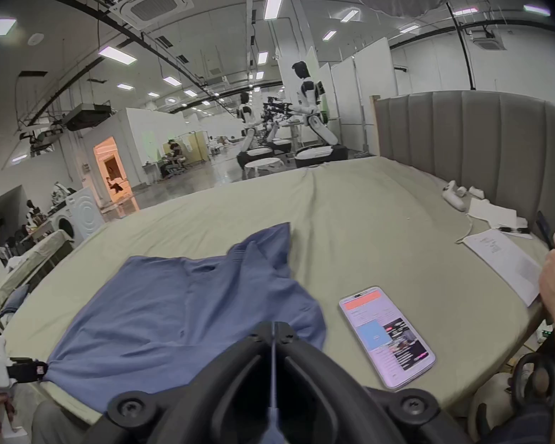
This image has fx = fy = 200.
depth of point x=393, y=348
Give it in cm. Roughly is fine. approx. 18 centimetres
Between point x=200, y=210 and point x=118, y=195, which is further from where the shot was taken? point x=118, y=195
What's the camera's distance to point x=251, y=285? Give it in cm. Roughly is fine. approx. 33 centimetres
In this image, which is closer: point x=365, y=132 or point x=360, y=328? point x=360, y=328
